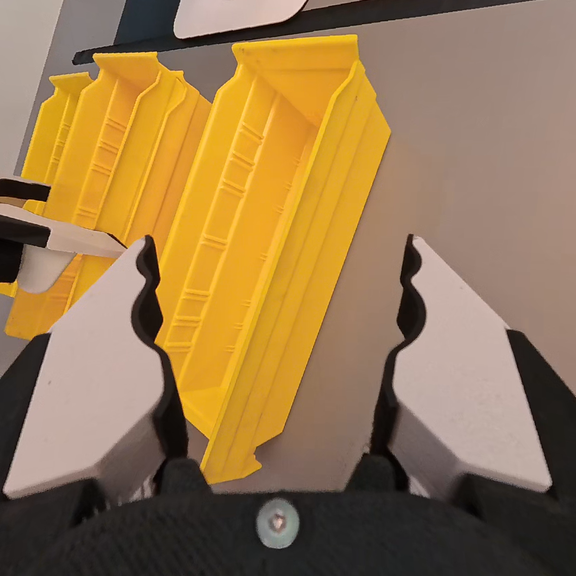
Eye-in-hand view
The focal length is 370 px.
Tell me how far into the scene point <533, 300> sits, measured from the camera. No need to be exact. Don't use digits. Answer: Twenty-three centimetres.
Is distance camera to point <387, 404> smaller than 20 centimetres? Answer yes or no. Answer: Yes.
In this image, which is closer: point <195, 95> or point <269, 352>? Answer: Point <269, 352>.
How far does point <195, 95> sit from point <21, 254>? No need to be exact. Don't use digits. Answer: Eighteen centimetres.
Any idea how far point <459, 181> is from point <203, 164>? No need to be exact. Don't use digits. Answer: Nineteen centimetres.
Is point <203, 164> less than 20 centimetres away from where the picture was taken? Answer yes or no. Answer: No.
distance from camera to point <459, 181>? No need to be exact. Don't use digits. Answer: Twenty-six centimetres.
